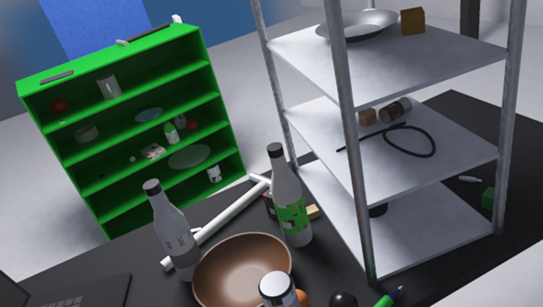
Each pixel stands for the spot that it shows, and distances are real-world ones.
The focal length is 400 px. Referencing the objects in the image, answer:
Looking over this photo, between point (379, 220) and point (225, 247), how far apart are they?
1.057ft

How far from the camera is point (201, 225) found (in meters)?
0.949

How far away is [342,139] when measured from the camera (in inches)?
30.92

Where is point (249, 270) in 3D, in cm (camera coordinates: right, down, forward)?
(-4.4, 23.4, 79.0)

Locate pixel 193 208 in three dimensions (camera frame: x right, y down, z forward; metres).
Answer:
(-0.200, 0.141, 1.012)

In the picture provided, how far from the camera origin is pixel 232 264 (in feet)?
2.653

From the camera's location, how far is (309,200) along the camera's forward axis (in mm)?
934

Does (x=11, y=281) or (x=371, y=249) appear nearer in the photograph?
(x=371, y=249)

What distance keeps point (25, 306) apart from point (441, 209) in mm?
889

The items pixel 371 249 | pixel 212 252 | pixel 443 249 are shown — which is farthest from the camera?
pixel 212 252

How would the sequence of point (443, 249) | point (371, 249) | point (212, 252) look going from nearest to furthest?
point (371, 249) < point (443, 249) < point (212, 252)

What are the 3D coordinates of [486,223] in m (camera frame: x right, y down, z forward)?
(0.404, 0.132, 0.747)

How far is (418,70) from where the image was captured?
0.571 m

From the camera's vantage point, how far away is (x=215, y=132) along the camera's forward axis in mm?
2555

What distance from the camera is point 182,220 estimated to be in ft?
2.466

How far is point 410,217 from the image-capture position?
0.804m

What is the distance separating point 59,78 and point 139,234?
1.103 metres

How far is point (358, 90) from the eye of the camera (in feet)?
1.843

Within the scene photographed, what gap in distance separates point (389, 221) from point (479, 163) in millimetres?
229

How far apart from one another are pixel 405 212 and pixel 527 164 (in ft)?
0.996

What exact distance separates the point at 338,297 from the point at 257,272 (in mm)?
194

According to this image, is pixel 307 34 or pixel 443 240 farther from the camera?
pixel 307 34

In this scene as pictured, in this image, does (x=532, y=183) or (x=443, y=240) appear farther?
(x=532, y=183)
